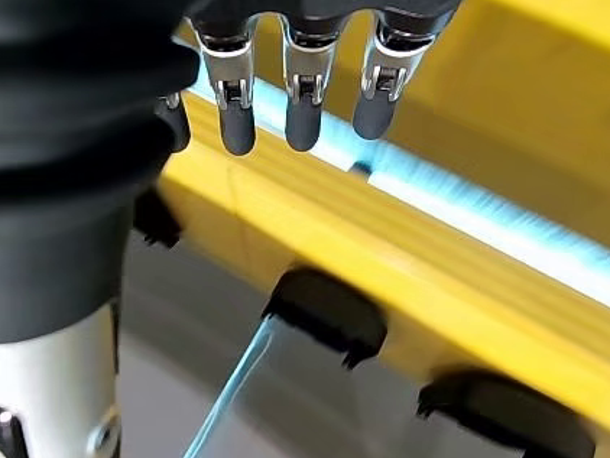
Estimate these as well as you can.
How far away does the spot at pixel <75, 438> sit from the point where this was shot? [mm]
78 mm
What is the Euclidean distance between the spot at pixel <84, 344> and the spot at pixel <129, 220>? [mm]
22 mm
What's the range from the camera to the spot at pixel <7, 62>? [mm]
42 mm
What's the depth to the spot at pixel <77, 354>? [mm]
70 mm
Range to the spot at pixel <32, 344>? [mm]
64 mm
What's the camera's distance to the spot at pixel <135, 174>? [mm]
58 mm
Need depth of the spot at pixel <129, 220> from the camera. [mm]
63 mm
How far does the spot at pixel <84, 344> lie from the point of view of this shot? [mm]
70 mm
